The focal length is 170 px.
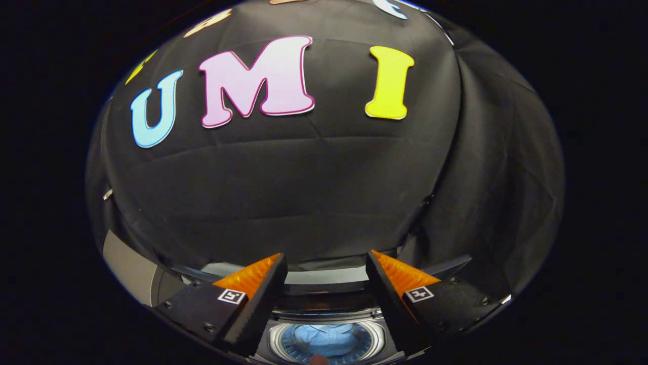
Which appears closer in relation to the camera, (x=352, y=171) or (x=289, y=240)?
(x=352, y=171)

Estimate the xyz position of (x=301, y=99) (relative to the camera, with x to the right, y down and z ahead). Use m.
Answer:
(-0.072, -0.290, 0.397)

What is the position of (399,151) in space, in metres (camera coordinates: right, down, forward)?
(0.256, -0.155, 0.537)

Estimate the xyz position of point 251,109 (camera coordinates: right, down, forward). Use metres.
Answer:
(-0.220, -0.264, 0.391)

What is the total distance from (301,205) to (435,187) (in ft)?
1.989

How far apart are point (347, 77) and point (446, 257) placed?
3.147 ft

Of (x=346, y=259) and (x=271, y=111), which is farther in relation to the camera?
(x=346, y=259)

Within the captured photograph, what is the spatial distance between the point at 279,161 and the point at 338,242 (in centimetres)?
52.6

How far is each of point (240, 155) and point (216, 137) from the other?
0.113 m

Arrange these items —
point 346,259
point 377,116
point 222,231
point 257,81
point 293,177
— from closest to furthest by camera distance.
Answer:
1. point 257,81
2. point 377,116
3. point 293,177
4. point 222,231
5. point 346,259

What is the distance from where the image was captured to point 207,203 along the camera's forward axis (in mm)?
549

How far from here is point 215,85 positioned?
309 mm

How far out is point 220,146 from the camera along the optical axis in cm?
43.7

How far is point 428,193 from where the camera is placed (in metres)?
0.678

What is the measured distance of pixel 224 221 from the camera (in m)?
0.611

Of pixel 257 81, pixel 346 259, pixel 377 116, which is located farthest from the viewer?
pixel 346 259

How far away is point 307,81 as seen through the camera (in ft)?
1.200

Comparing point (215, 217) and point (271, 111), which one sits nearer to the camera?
point (271, 111)

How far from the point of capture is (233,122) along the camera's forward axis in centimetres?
40.4

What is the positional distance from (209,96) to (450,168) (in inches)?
37.24

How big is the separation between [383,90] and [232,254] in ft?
3.591

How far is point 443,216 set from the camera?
2.081ft

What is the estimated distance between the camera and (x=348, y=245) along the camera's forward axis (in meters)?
0.802
